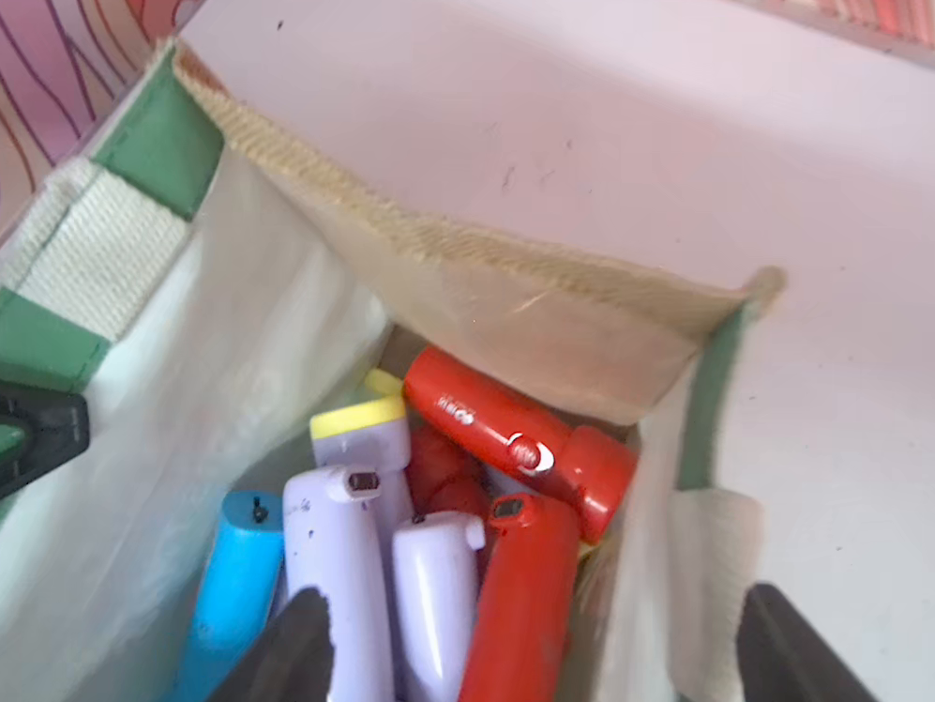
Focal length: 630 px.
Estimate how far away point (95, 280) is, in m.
0.187
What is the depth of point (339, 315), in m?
0.307
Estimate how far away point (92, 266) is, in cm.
18.6
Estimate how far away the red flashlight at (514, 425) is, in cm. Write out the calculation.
True size ~ 11.9 cm
Endpoints: (420, 355), (619, 503)
Apparent size = sqrt((619 - 420)**2 + (503 - 355)**2) = 248 px
Depth = focal length * true size / apparent size = 630 * 11.9 / 248 = 30.2 cm
